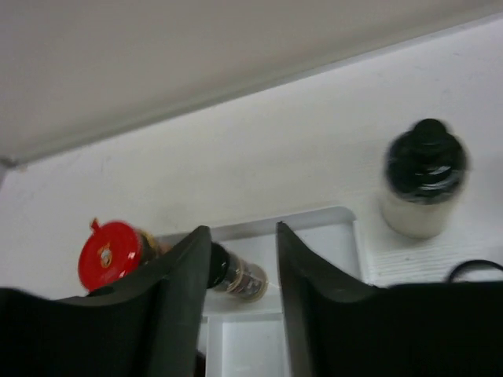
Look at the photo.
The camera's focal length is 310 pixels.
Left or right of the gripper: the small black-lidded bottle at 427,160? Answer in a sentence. I'd say right.
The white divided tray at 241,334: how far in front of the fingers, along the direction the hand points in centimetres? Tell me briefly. Roughly 1.4 cm.
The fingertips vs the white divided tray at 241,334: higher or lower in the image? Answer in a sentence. In the image, the fingertips appear higher than the white divided tray at 241,334.
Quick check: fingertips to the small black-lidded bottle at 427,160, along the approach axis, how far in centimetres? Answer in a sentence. The small black-lidded bottle at 427,160 is 7.0 cm ahead.
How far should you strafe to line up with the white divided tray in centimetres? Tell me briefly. 0.7 cm to the left.
